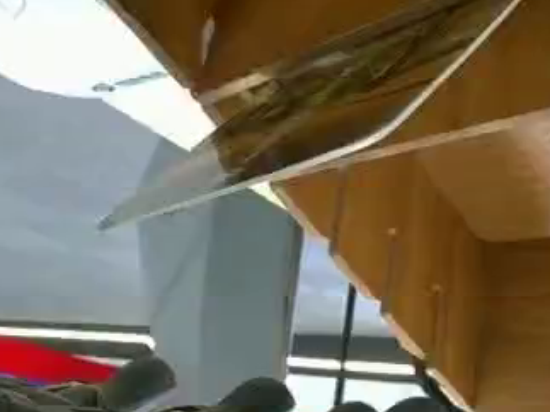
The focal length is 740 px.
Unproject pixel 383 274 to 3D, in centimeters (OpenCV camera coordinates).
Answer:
(2.8, 1.8, 19.6)

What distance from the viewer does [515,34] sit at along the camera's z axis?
0.133 metres

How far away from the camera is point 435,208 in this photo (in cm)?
21.8

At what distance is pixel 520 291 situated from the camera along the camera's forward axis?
0.221 meters

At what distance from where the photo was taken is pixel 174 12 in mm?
154

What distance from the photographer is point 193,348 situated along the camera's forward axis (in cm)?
111.6

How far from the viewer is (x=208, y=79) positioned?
155 mm

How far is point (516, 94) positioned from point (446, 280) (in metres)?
0.099

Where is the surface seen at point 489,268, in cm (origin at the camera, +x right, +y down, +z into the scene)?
(6.6, 1.9, 23.0)

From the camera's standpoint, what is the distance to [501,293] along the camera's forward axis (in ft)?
0.734

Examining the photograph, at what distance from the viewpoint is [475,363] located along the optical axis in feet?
0.719

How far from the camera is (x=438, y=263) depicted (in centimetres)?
21.6

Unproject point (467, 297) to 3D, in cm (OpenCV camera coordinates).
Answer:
(5.7, 2.8, 22.4)
